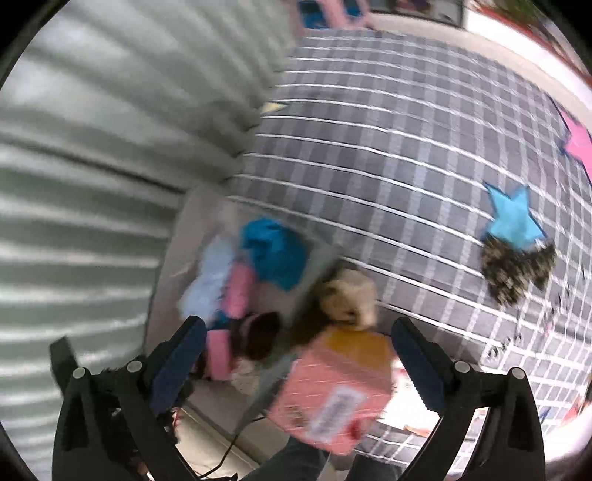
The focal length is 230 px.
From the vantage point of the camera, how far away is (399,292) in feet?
0.858

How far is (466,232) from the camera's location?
0.757ft

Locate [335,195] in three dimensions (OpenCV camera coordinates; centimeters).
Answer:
(5.0, -7.6, 30.1)

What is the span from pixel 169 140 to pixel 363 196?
27.98 inches

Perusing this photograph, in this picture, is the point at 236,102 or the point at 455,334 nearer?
the point at 455,334

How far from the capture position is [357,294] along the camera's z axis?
0.749 ft

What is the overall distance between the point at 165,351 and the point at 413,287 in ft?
0.877

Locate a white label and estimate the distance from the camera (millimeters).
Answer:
[334,411], 135 millimeters

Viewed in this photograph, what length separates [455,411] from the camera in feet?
0.145

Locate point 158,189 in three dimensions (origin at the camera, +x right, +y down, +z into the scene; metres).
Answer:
(-0.486, -0.219, 0.664)

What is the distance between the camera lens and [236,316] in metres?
0.288

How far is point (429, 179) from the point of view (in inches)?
9.93

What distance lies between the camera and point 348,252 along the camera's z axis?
0.949 ft

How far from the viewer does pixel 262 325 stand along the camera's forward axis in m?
0.272

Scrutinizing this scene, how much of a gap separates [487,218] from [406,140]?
0.501 feet

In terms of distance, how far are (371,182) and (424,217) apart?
84 mm

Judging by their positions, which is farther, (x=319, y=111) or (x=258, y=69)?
(x=258, y=69)
